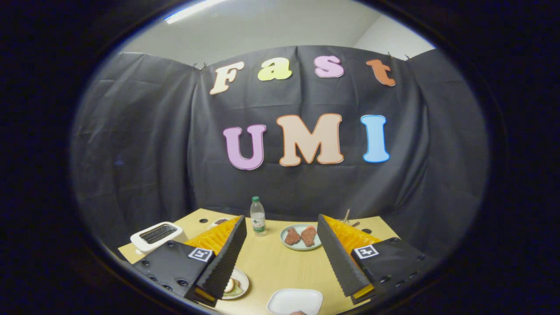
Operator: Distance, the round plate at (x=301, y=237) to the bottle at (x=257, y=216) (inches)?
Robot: About 8.4 in
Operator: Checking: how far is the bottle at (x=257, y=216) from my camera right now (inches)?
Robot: About 22.2 in
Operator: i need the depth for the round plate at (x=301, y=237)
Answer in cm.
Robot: About 53.7 cm
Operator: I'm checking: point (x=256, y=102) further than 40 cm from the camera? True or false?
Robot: True
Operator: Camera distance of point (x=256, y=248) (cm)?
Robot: About 47.4 cm
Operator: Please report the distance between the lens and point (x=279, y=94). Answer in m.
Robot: About 0.735 m
